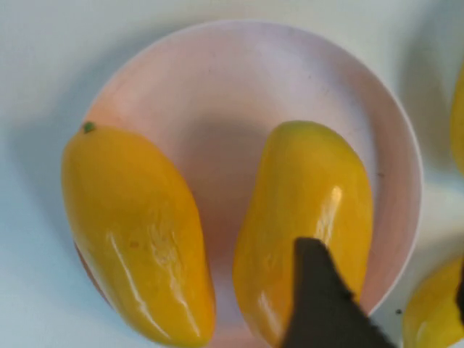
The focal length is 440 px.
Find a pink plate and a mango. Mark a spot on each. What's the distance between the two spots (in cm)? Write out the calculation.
Pink plate: pixel (206, 92), depth ~ 23.1 cm
Mango: pixel (312, 192), depth ~ 18.1 cm
Difference in the image plane ~ 6.9 cm
Depth difference = 23.1 - 18.1 = 5.0 cm
Distance = sqrt(difference in the image plane**2 + depth difference**2) = sqrt(6.9**2 + 5.0**2) = 8.5 cm
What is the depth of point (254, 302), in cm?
19.9
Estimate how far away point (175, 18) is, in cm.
22.5
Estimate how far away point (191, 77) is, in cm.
22.8
